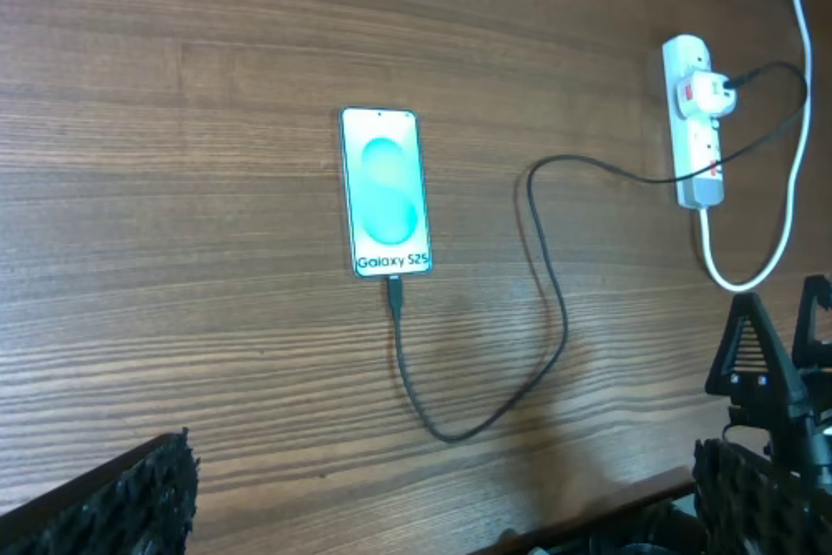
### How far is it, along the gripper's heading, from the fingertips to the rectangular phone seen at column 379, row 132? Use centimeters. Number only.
40.4

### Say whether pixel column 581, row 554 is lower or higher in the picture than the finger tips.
lower

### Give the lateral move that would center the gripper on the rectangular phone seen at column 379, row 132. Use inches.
left: 2.6

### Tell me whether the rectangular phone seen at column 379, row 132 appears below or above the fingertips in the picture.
above

